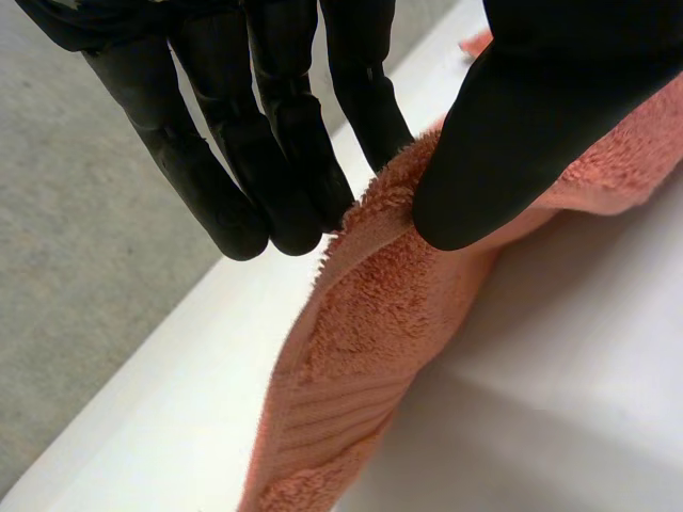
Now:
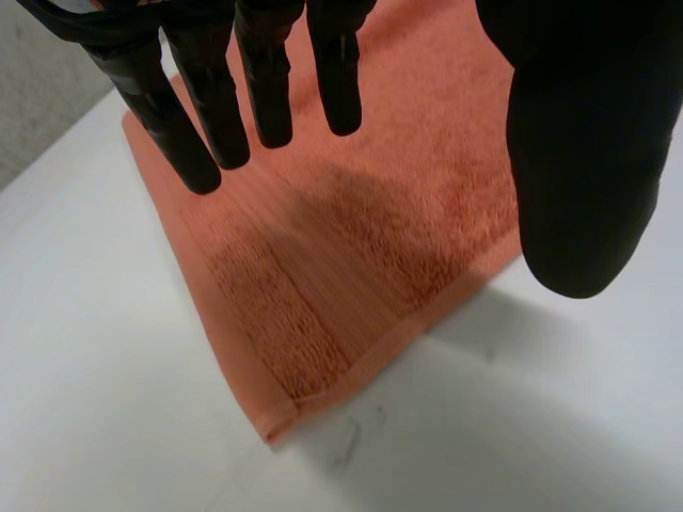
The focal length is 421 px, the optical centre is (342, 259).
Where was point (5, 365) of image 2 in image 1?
out of view
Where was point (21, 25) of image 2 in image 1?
[133, 245]
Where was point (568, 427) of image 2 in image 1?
out of view
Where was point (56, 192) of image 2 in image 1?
[145, 395]
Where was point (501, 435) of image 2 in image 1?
out of view
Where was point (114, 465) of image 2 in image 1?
out of view
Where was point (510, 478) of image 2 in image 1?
out of view
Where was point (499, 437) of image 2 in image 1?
out of view
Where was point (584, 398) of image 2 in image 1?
out of view
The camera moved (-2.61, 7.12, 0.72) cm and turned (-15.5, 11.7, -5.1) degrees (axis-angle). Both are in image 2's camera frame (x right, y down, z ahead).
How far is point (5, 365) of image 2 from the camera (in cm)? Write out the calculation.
Same point in image 1: out of view, so can't triangulate
Depth: about 25.9 cm
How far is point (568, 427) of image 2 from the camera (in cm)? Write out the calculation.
Same point in image 1: out of view, so can't triangulate
Depth: about 11.8 cm
